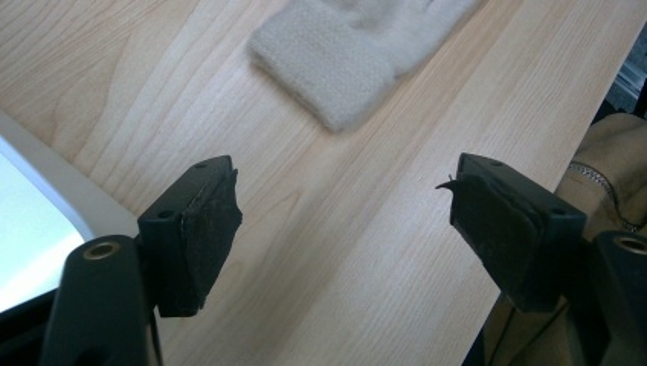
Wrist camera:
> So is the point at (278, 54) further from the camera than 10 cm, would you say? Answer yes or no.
Yes
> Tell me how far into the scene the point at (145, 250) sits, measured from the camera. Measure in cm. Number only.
7.3
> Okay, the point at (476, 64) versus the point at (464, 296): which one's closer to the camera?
point at (464, 296)
